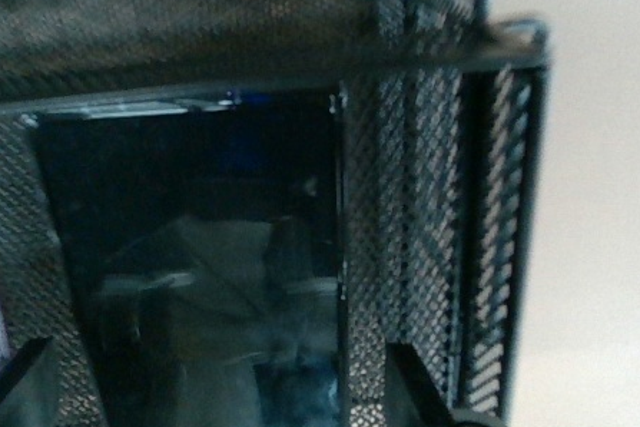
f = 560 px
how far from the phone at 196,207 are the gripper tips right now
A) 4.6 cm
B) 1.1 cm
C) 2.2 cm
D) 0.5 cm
A) 4.6 cm
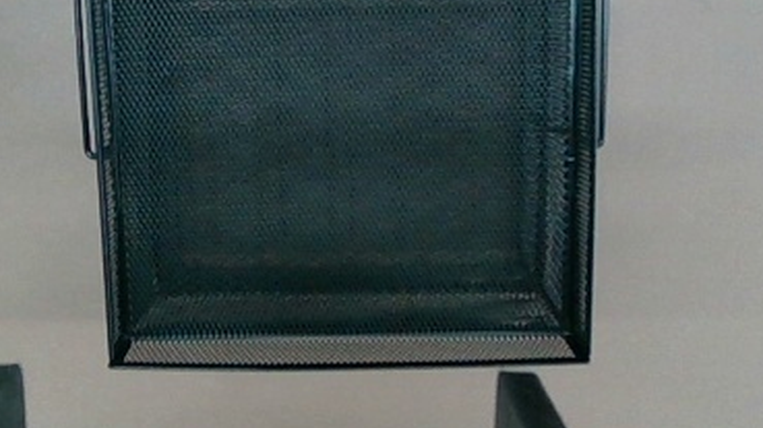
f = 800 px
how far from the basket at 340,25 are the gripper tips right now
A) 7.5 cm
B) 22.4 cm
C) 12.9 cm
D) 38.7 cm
D) 38.7 cm
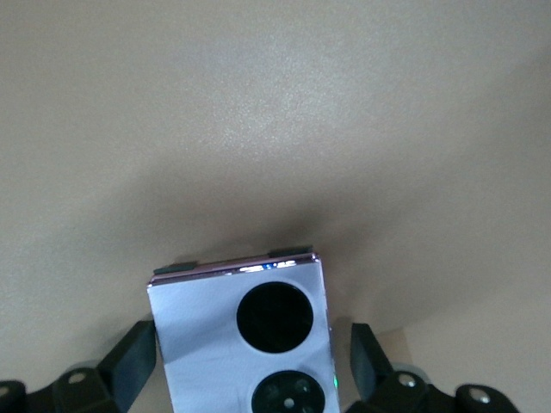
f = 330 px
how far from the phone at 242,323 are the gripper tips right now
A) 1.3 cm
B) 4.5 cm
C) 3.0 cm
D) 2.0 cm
C) 3.0 cm
